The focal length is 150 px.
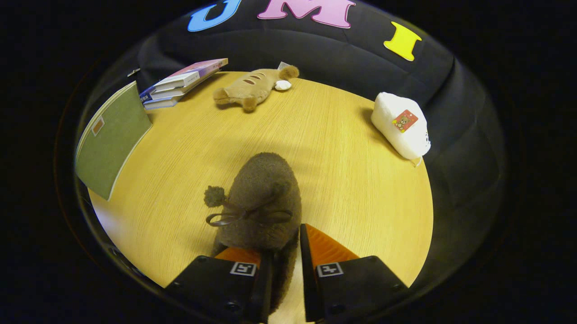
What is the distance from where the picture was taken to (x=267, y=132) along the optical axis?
274mm

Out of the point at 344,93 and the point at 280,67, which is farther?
the point at 344,93

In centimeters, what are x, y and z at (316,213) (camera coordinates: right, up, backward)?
(3.4, -7.7, -20.5)

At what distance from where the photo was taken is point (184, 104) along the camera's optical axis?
1.017 ft

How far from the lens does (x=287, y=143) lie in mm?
266

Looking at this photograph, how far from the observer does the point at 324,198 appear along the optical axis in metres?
0.219

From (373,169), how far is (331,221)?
0.477 feet

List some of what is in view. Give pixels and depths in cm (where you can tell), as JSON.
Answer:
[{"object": "white cloth pouch", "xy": [400, 128], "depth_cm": 22.4}, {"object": "flat green folder", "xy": [112, 139]}, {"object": "fuzzy brown slipper-style shoe", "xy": [264, 197]}, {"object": "tan plush toy animal", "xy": [249, 87], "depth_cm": 26.9}]

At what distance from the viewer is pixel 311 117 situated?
0.318 m

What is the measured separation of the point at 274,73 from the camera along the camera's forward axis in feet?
1.061

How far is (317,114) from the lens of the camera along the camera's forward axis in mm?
327

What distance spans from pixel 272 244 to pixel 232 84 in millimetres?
360

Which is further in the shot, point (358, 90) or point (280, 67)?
point (358, 90)

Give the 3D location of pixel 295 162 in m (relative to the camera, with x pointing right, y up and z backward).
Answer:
(0.005, 0.010, -0.246)

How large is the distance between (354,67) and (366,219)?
589mm

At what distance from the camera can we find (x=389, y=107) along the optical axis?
0.243m

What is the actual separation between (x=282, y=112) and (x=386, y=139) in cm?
26.8

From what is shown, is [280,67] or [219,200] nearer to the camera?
[219,200]
